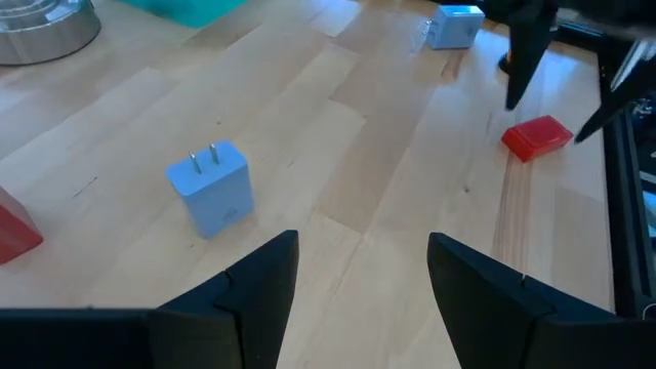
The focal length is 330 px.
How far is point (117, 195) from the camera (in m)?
0.253
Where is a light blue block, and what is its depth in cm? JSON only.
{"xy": [215, 191], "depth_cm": 21.1}
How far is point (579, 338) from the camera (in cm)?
4.8
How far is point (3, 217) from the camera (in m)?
0.196
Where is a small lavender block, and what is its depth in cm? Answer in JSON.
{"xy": [456, 24], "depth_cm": 40.7}
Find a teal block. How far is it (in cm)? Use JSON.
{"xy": [192, 18], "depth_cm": 39.7}
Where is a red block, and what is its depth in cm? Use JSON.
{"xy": [538, 136], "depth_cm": 32.4}
